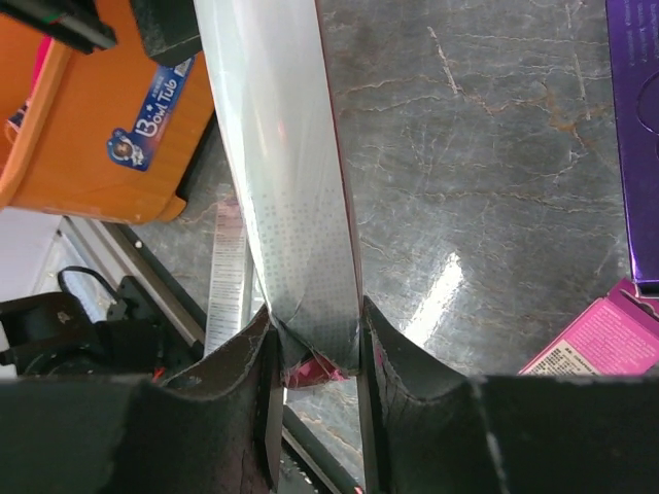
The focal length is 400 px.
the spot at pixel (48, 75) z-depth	29.8 centimeters
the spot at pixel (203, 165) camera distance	45.3 centimeters
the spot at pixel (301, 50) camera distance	11.5 centimeters
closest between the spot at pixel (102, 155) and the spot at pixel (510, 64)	The spot at pixel (510, 64)
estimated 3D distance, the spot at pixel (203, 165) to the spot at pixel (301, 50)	36.4 centimeters
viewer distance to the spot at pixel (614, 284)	23.5 centimeters
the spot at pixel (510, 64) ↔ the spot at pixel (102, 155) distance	34.1 centimeters
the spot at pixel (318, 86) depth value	11.7 centimeters
